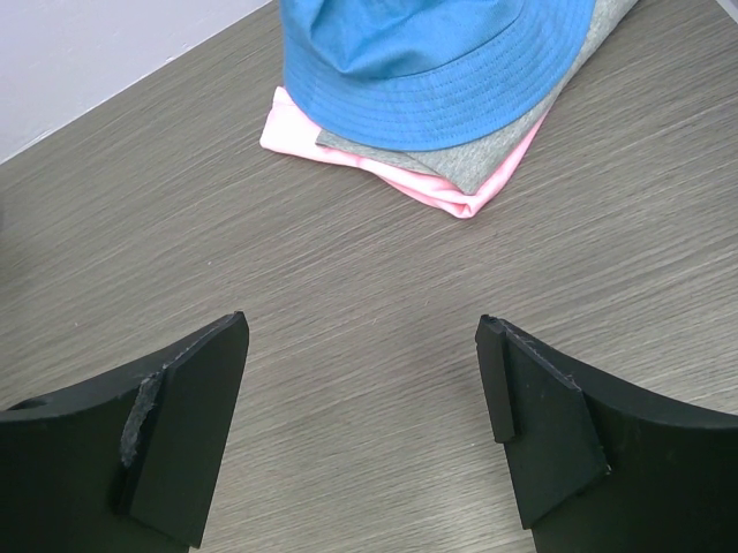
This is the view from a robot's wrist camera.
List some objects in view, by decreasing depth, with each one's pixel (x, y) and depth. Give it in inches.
- pink folded cloth: [287, 130]; 15.1 in
- blue bucket hat: [405, 75]; 12.0 in
- gray folded cloth: [467, 166]; 11.9 in

